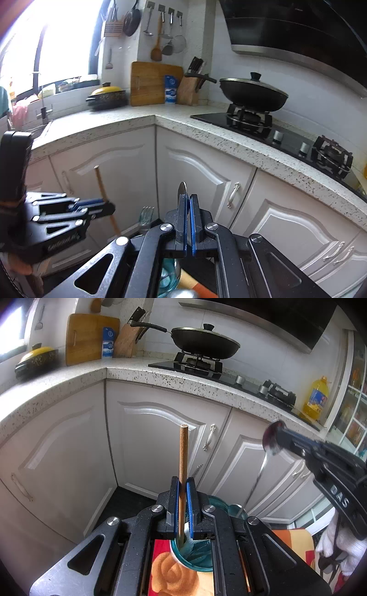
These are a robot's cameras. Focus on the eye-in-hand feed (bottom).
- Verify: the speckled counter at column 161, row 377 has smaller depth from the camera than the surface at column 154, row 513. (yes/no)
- no
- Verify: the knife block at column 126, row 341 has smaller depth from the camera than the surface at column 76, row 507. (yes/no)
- no
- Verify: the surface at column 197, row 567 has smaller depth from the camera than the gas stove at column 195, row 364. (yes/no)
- yes
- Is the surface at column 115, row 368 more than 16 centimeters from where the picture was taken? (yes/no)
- yes
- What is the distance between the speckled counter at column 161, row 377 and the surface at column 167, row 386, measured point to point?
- approx. 3.7 centimeters
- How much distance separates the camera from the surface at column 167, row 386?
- approx. 37.9 centimeters
